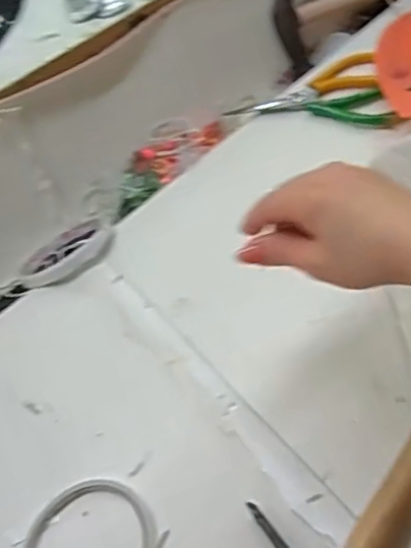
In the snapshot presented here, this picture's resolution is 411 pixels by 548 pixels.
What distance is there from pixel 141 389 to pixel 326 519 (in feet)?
0.55

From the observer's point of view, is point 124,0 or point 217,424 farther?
point 124,0

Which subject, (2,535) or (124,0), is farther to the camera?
(124,0)

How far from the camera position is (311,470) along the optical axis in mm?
450

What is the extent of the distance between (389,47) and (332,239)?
37.6cm

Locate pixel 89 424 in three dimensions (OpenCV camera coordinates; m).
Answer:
(-0.083, 0.109, 0.502)

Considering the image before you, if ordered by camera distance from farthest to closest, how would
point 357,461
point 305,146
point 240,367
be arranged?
point 305,146 → point 240,367 → point 357,461

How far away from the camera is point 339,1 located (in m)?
0.69

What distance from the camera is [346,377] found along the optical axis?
485 mm

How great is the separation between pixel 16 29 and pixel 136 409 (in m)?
0.38

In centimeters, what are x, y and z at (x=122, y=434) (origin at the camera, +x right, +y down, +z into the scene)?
(-5.8, 11.6, 49.3)

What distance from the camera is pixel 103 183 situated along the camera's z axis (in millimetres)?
647

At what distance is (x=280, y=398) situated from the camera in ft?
1.59

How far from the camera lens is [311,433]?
466 mm

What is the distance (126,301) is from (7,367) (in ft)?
0.34

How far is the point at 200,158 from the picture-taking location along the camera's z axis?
2.048 feet

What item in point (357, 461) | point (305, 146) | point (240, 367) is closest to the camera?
point (357, 461)

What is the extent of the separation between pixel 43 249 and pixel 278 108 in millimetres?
265

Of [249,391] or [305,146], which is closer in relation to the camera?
[249,391]

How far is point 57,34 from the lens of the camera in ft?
2.02

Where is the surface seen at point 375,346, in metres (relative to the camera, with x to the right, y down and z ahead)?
(0.132, 0.055, 0.488)

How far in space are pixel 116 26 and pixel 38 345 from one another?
1.011 ft

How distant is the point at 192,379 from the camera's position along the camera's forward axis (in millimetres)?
503
